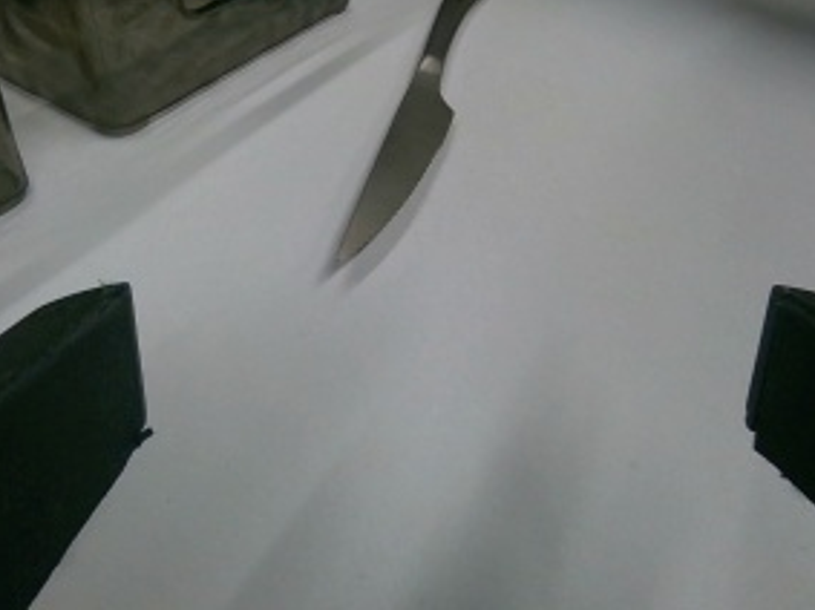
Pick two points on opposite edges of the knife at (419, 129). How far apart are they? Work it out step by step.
Real size ≈ 2.1 cm
Endpoints: (391, 118), (444, 140)
Size in the image = √((444 - 391)² + (140 - 118)²) = 57 px
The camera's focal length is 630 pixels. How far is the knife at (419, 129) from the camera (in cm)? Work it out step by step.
Distance = focal length × real size / size in the image = 630 × 2.1 / 57 = 23.2 cm
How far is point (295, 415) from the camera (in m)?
0.152
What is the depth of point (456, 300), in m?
0.185
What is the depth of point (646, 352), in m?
0.181
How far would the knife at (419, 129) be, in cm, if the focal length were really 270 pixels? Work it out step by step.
Distance = focal length × real size / size in the image = 270 × 2.1 / 57 = 9.9 cm
